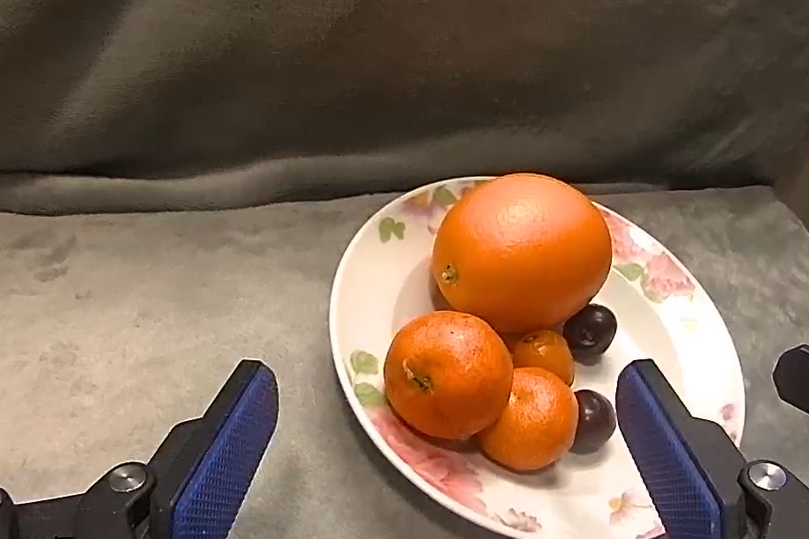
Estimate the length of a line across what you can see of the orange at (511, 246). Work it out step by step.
True size ≈ 6.9 cm
Opposite edges: (446, 214), (599, 289)
Size in pixels = √((599 − 446)² + (289 − 214)²) = 170 px
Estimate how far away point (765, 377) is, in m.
0.258
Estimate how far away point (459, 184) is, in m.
0.257
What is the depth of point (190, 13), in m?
0.184
